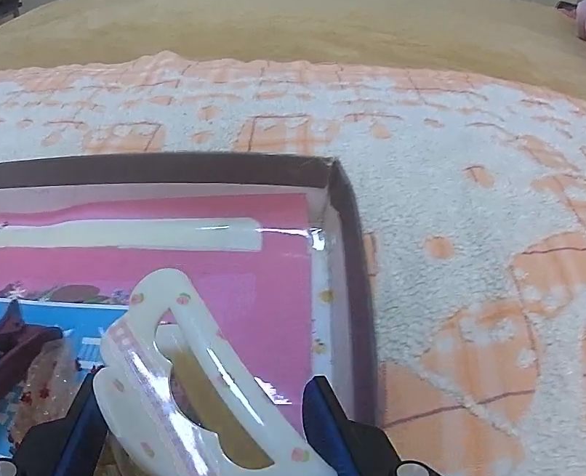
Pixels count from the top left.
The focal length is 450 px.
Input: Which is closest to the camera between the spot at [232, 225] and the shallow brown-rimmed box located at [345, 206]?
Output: shallow brown-rimmed box located at [345, 206]
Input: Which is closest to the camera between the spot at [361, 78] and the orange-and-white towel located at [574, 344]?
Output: orange-and-white towel located at [574, 344]
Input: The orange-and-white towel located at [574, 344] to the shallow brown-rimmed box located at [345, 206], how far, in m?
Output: 0.131
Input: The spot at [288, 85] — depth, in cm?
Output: 38.7
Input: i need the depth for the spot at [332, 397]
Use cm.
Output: 10.7
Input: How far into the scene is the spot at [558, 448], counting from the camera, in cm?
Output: 14.1
